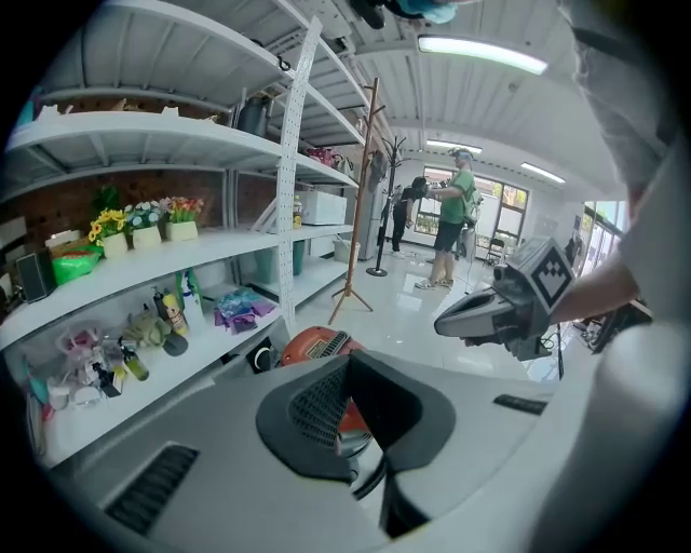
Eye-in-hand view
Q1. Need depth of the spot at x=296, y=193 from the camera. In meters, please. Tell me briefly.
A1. 1.14 m from the camera.

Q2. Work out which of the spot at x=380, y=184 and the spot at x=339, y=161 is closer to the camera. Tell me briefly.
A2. The nearer one is the spot at x=339, y=161.

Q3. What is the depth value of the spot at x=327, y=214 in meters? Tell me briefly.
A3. Roughly 1.25 m from the viewpoint.

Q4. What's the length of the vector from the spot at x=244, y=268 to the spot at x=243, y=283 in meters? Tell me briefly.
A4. About 0.13 m.

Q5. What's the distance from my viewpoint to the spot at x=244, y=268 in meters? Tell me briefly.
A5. About 1.21 m from the camera.

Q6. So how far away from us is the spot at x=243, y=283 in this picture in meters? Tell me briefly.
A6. I'd say 1.21 m.

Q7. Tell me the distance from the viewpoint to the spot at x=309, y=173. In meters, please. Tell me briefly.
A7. 1.12 m or so.

